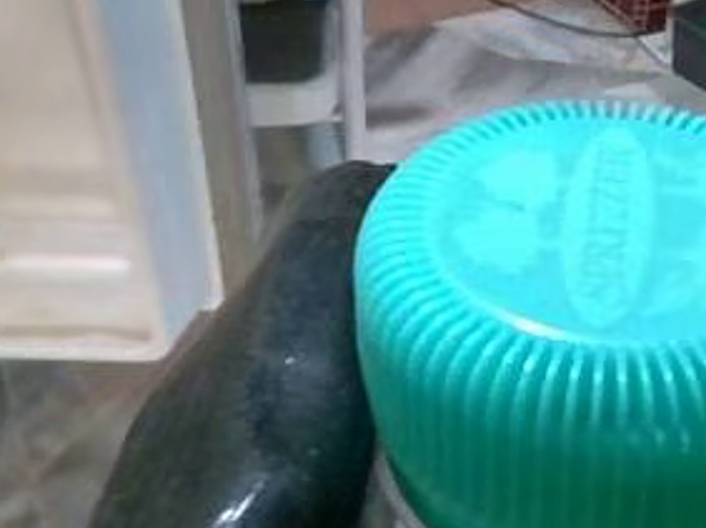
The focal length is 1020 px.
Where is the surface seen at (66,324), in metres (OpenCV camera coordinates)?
(-0.206, 0.041, 0.777)

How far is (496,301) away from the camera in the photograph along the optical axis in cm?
6.1

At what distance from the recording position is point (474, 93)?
155.9 centimetres

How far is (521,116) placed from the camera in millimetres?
74

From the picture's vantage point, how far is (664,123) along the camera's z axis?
0.072 m

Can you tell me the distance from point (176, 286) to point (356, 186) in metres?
0.688

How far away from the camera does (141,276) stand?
735 mm

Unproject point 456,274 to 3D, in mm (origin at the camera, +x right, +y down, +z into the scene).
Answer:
(6, 1, 63)

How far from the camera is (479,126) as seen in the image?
0.242ft

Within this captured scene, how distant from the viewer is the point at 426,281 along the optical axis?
63 millimetres

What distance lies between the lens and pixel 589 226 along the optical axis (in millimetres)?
65

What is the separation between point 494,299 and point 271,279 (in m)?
0.018

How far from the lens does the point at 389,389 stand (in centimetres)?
6.3

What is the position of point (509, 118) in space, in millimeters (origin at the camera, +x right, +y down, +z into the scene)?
(12, -11, 74)
